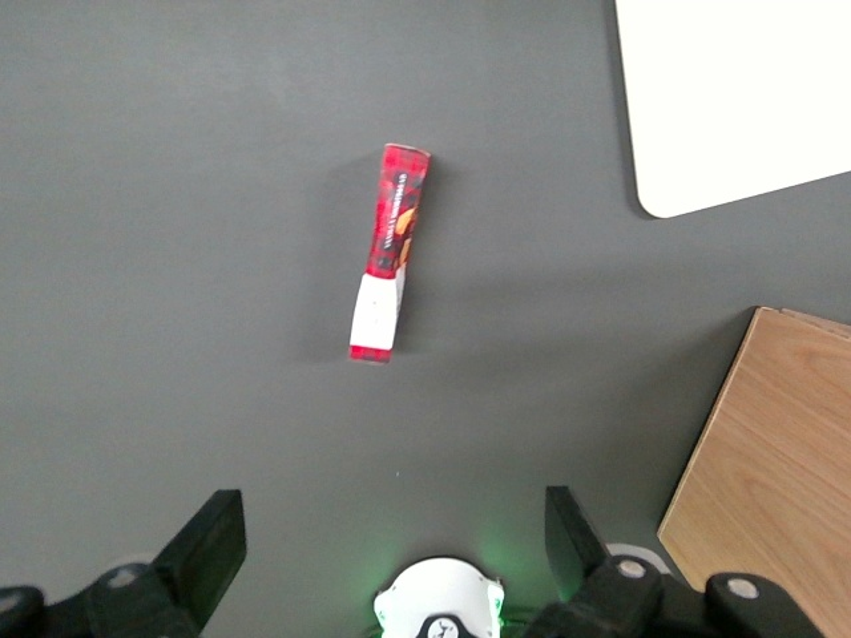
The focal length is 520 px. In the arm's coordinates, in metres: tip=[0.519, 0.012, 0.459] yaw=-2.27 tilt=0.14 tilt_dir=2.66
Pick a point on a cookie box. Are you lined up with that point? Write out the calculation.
Cookie box: pixel (388, 254)
Spot straight below the gripper: (403, 269)
Offset right in the image ≈ -0.013 m
Offset up in the image ≈ 0.019 m
Image right, in the arm's axes = (cos(yaw), sin(yaw)) = (cos(-2.27), sin(-2.27)) = (-0.644, -0.765)
Image up, in the arm's axes = (-sin(yaw), cos(yaw)) = (0.765, -0.644)
Move = offset right × image right + offset up × image up = -0.013 × (-0.644, -0.765) + 0.019 × (0.765, -0.644) = (0.023, -0.002) m
Goal = tip + move = (0.519, 0.012) + (0.023, -0.002) = (0.542, 0.010) m
Distance to move = √(0.023² + (-0.002)²) = 0.023 m
Lined up (within 0.02 m)? 0.023 ≥ 0.02, so no
